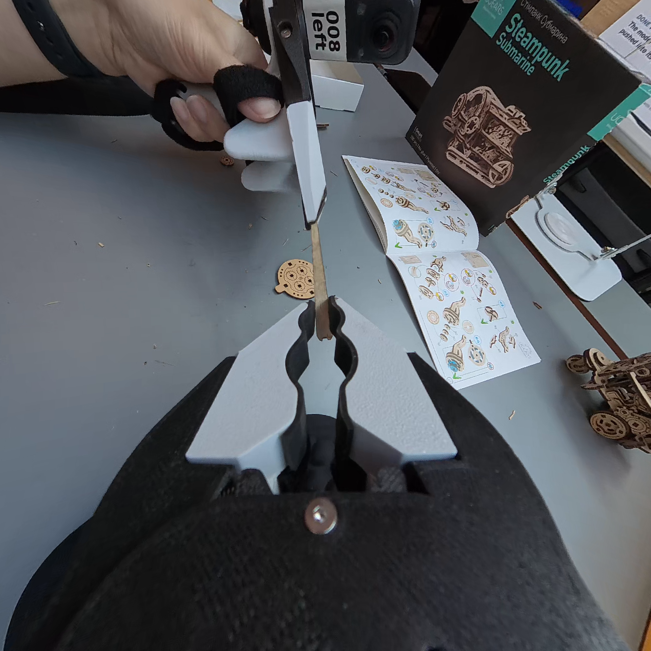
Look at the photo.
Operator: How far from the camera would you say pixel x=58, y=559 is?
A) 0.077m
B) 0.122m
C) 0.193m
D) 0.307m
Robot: B)
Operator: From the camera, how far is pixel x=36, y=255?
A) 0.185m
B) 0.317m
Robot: A)
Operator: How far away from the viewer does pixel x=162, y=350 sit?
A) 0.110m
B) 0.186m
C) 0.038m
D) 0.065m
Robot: B)
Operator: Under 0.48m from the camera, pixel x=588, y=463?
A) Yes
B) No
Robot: A)
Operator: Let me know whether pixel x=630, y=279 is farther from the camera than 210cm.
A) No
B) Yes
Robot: A)
